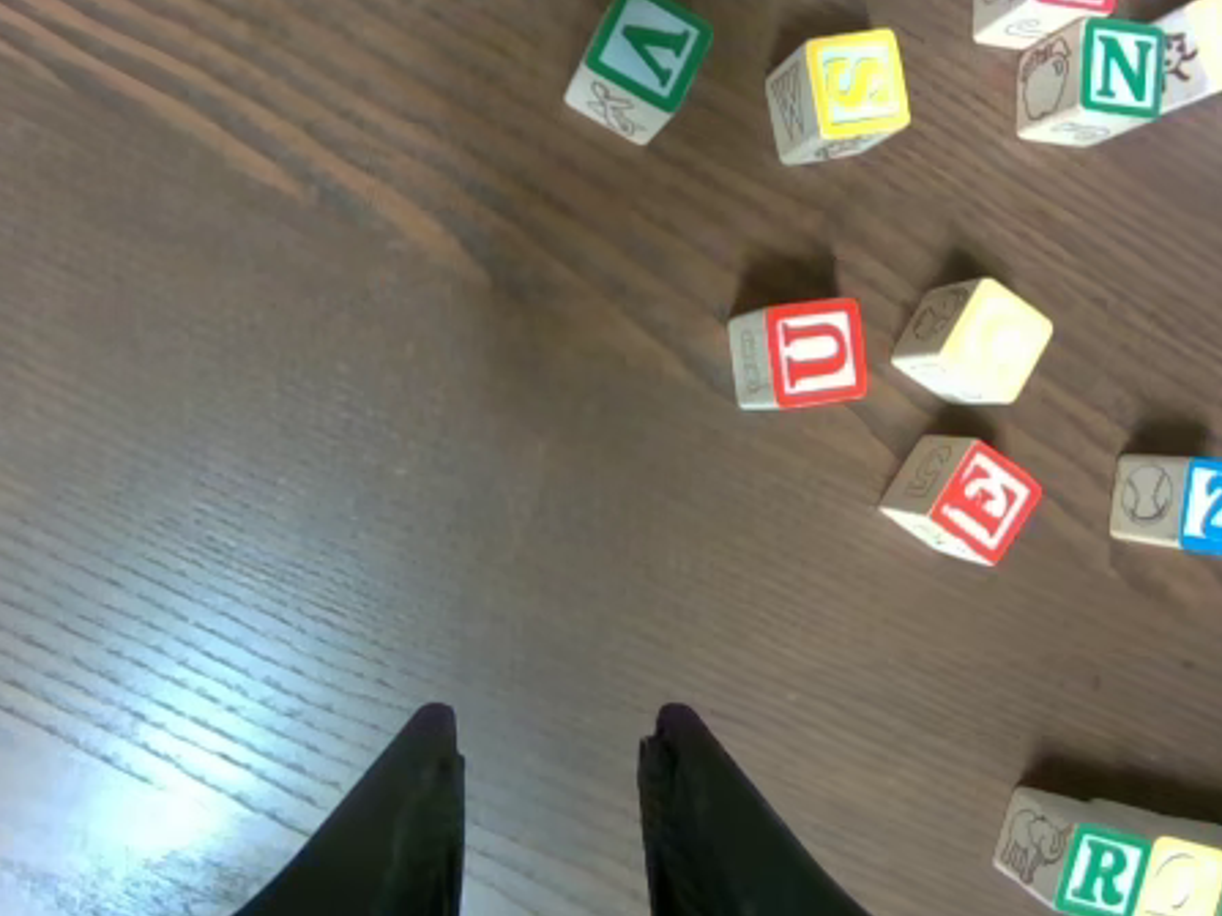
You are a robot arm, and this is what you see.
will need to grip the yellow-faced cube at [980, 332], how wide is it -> 38 millimetres.
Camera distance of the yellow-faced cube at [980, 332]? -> 272 millimetres.
